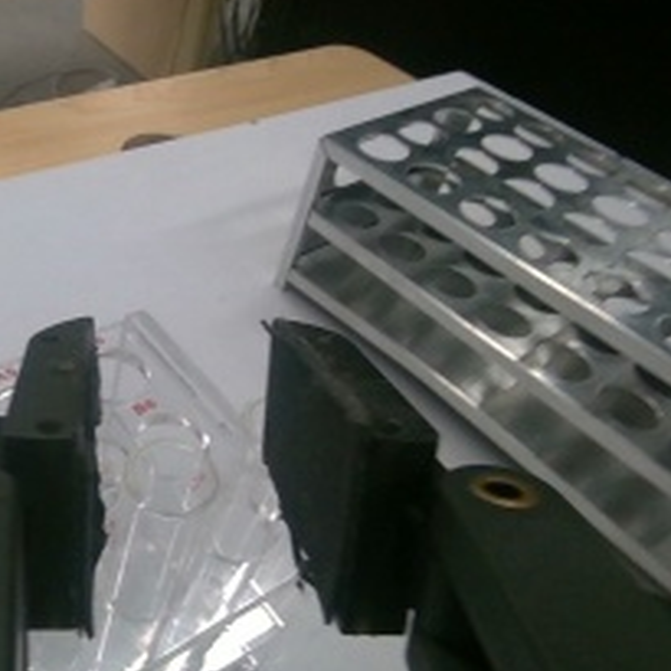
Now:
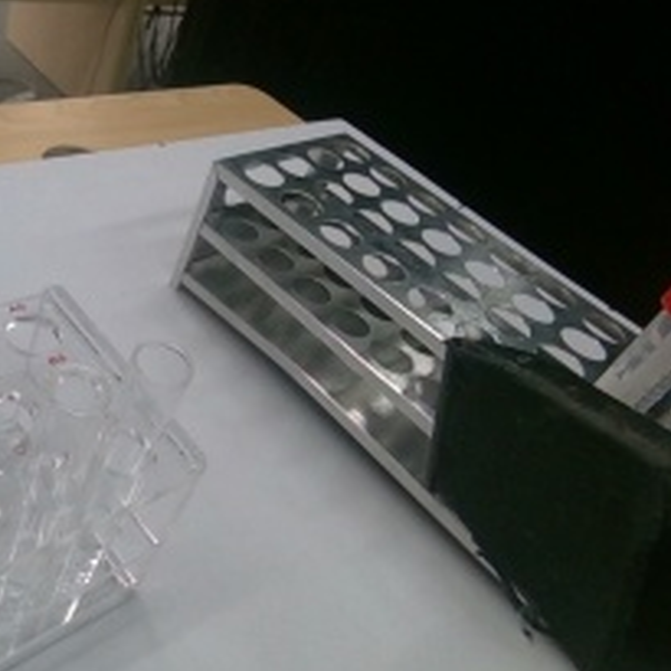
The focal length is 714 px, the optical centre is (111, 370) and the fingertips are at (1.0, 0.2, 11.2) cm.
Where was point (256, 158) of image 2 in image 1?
[373, 128]
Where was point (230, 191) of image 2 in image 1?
[342, 170]
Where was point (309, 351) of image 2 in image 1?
[443, 350]
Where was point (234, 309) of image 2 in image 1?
[349, 306]
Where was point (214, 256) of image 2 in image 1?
[324, 247]
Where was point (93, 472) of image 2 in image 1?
[198, 558]
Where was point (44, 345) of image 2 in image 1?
[128, 388]
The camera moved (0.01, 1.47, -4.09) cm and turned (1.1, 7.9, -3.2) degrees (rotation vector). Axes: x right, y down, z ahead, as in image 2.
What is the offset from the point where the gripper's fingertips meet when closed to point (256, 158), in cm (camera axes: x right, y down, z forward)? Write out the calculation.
Same point in image 1: (373, 128)
Lens distortion: small
With the camera's turn undone = (373, 128) rotated by (-1.1, -7.9, 3.2) degrees = (277, 164)
Disparity in x = 277 - 256 = 21 px
Pixels from centre = 277 - 111 = 166 px
Depth = (focal length * move right - pixels from centre * move ahead) / disparity = (714 * 0.01 - 166 * (-4.09)) / 21 = (7.14 - (-678.94)) / 21 = 686.08 / 21 = 32.7 cm
Right of the camera = (x - centre x) * depth / focal length = (256 - 111) * 32.7 / 714 = 6.6 cm
Down from the camera = (y - centre y) * depth / focal length = (158 - 370) * 32.7 / 714 = -9.7 cm
Offset = (right, down, depth) - fingertips = (6.6, -9.7, 32.7) - (1.0, 0.2, 11.2) = (5.6, -9.9, 21.5) cm
Between the fingers? no
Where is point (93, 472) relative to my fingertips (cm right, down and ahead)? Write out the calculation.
Same point in image 1: (198, 558)
Lens distortion: small
With the camera's turn undone = (198, 558) rotated by (-1.1, -7.9, 3.2) degrees = (88, 573)
Disparity in y = 573 - 472 = 101 px
Pixels from centre = 573 - 370 = 203 px
Depth = (focal length * move down - pixels from centre * move ahead) / disparity = (714 * 1.47 - 203 * (-4.09)) / 101 = (1049.58 - (-830.27)) / 101 = 1879.85 / 101 = 18.6 cm
Right of the camera = (x - centre x) * depth / focal length = (93 - 111) * 18.6 / 714 = -0.5 cm
Down from the camera = (y - centre y) * depth / focal length = (472 - 370) * 18.6 / 714 = 2.7 cm
Offset = (right, down, depth) - fingertips = (-0.5, 2.7, 18.6) - (1.0, 0.2, 11.2) = (-1.5, 2.5, 7.4) cm
Between the fingers? no
